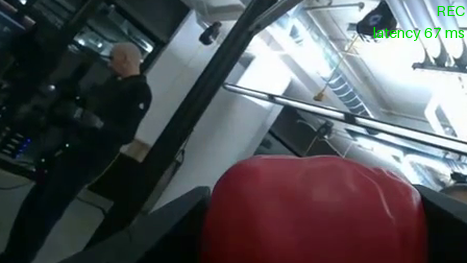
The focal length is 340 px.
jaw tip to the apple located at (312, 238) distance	2.9 centimetres
